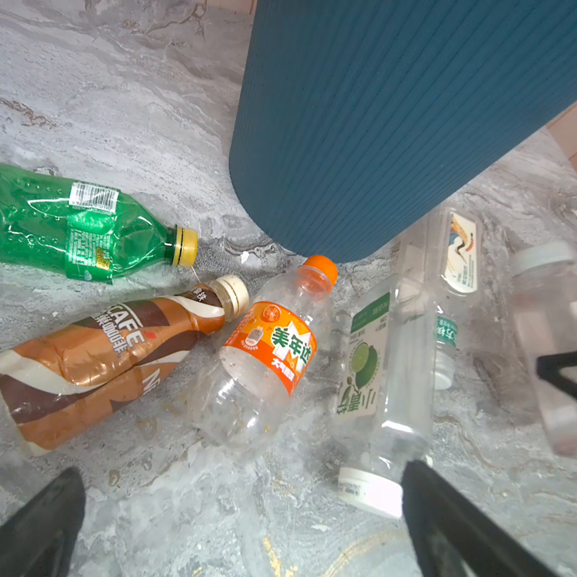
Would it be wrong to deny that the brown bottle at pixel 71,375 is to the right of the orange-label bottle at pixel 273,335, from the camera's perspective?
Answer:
No.
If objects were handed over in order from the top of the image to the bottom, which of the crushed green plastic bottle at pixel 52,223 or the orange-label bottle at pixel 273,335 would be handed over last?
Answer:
The orange-label bottle.
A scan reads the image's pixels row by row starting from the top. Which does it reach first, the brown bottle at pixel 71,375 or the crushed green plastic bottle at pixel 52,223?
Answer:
The crushed green plastic bottle.
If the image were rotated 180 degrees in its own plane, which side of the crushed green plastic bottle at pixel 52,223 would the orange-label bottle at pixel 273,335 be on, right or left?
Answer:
Left.
